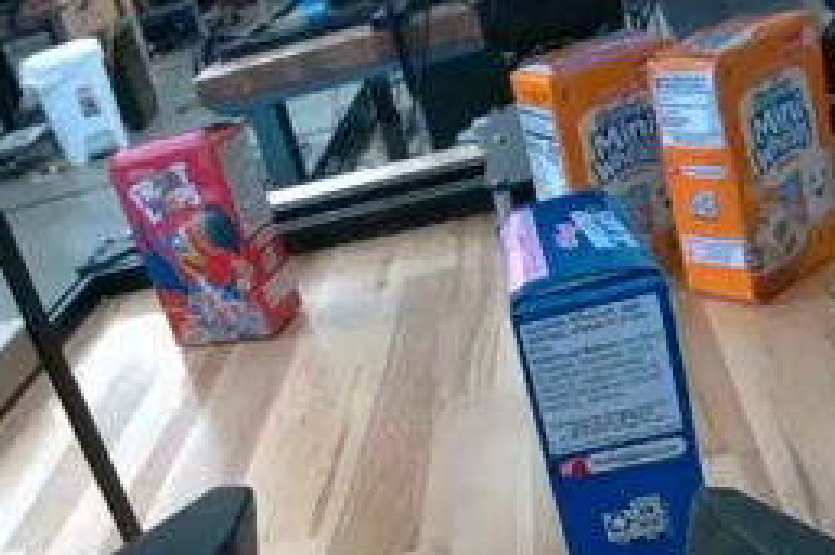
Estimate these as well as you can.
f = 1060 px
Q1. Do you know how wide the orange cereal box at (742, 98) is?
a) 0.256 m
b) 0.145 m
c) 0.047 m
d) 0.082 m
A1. d

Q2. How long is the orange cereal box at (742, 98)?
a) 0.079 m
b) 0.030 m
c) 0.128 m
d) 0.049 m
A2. c

